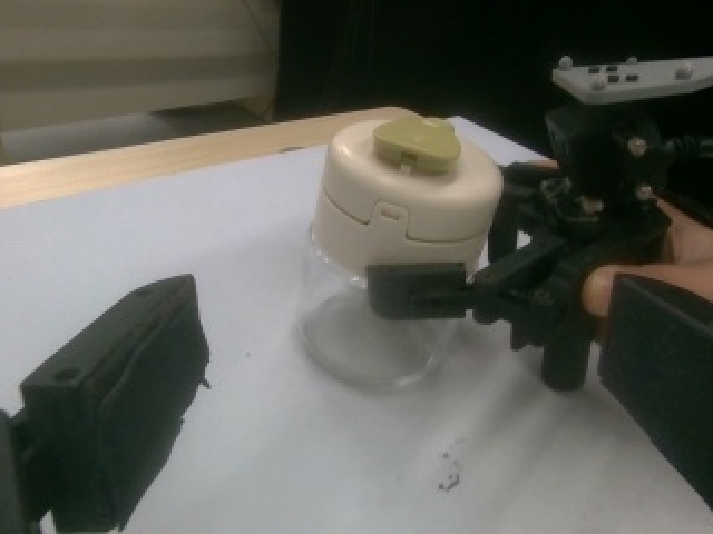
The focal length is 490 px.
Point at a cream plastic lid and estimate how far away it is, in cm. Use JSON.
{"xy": [411, 181], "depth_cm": 18.6}
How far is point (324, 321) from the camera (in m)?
0.23
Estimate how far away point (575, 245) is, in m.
0.20
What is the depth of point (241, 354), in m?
0.25
